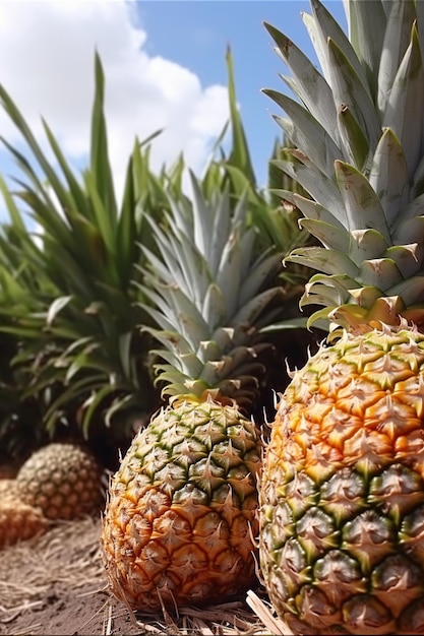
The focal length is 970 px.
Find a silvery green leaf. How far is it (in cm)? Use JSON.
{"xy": [305, 80], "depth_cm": 57.7}
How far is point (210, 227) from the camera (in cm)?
80.9
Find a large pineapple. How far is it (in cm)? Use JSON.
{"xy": [199, 420], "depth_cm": 64.6}
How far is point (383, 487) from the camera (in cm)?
49.7
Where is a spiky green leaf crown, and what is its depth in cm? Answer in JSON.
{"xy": [209, 299], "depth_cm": 74.9}
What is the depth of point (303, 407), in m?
0.53
